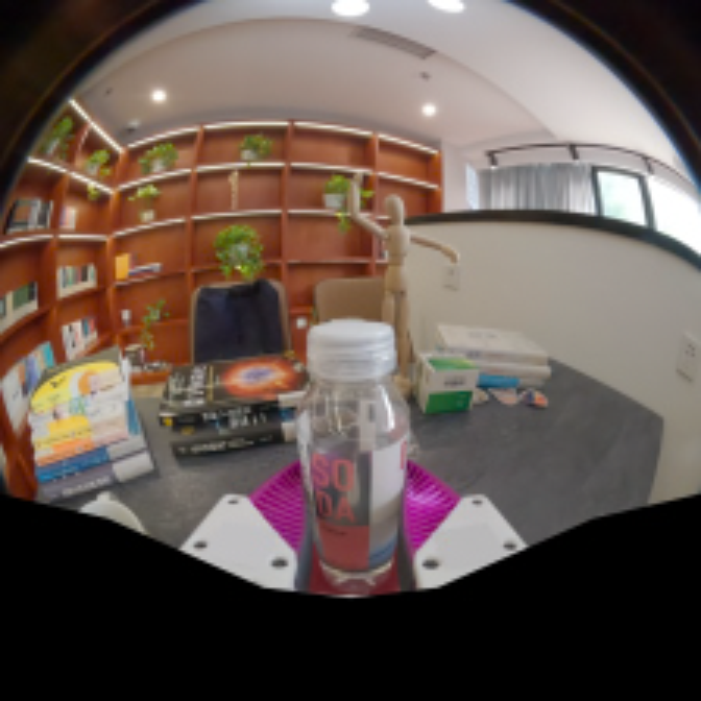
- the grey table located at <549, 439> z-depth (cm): 32
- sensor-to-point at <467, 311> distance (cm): 95
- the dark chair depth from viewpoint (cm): 88
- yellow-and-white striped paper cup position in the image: Not visible
